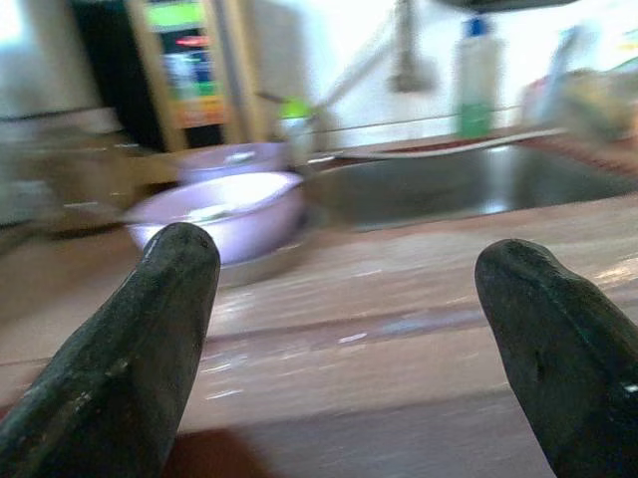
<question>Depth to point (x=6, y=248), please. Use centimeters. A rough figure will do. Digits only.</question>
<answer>51</answer>
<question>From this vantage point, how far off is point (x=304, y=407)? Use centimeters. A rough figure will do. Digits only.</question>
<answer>31</answer>
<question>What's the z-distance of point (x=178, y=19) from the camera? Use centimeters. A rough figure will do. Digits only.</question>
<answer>55</answer>
